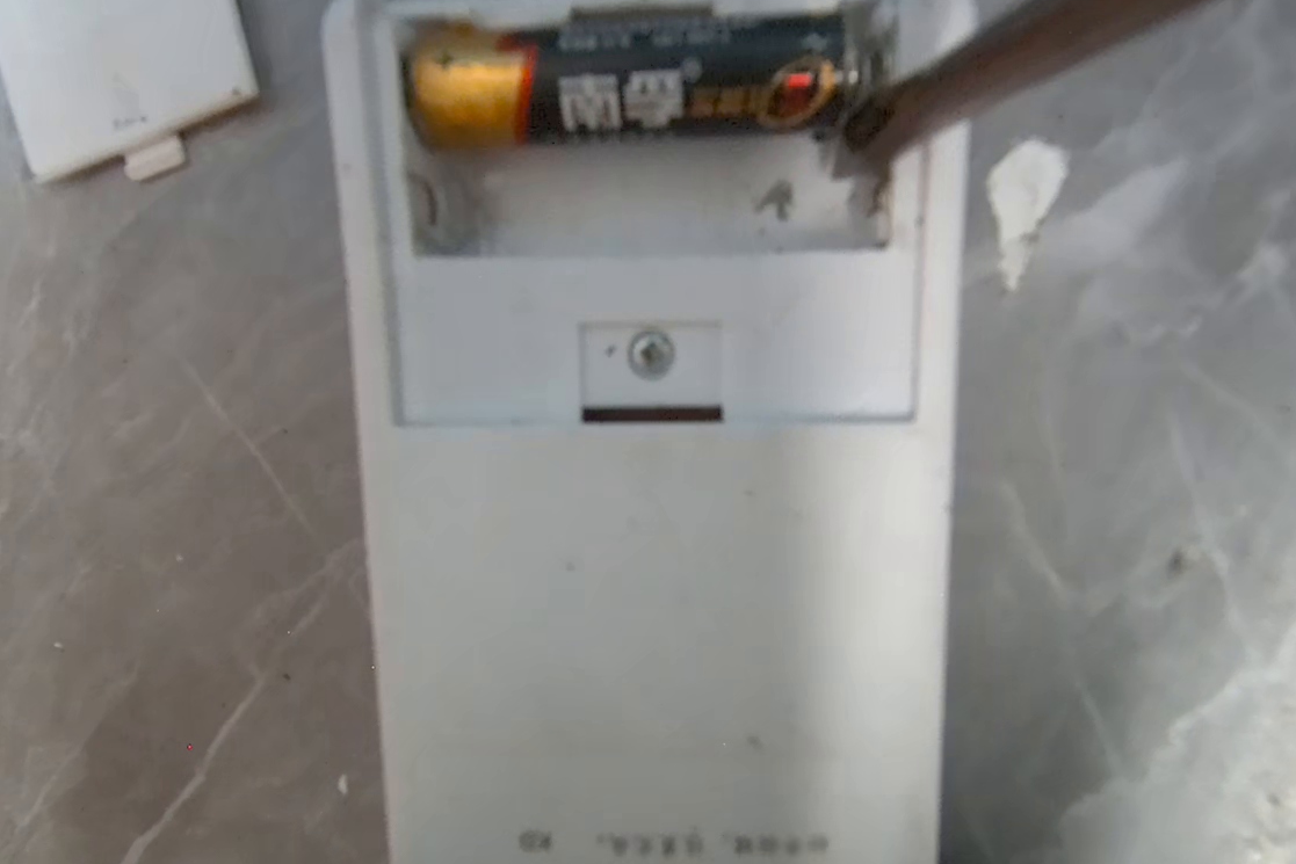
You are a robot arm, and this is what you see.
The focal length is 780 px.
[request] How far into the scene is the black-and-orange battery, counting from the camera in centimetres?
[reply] 7.2 cm
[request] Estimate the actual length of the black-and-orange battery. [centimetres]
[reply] 4.3 cm
